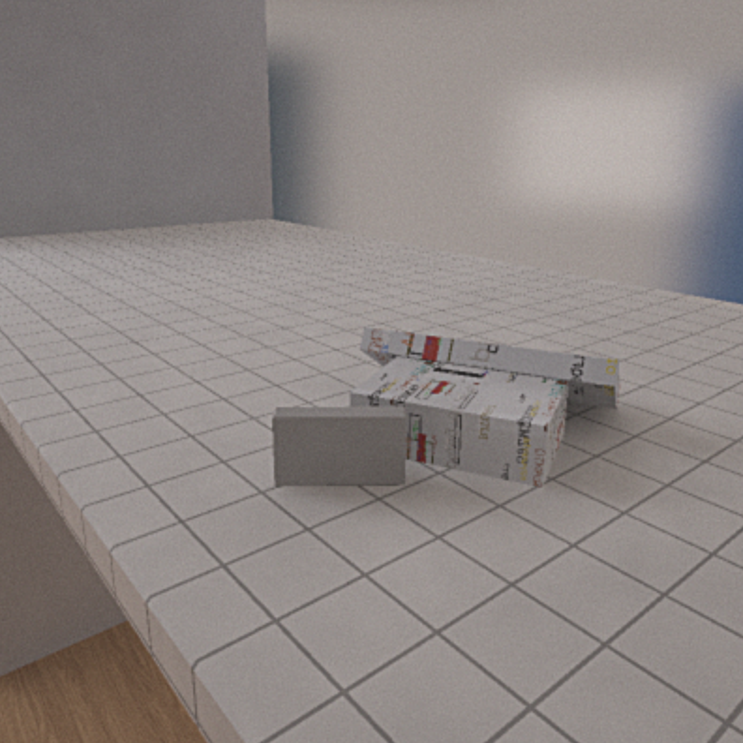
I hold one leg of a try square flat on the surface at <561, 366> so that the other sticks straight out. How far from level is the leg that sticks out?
31 deg
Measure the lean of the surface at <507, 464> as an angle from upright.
0 deg
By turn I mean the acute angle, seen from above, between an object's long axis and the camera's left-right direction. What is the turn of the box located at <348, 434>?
1 deg
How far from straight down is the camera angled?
70 deg
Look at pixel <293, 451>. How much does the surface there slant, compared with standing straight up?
0 deg
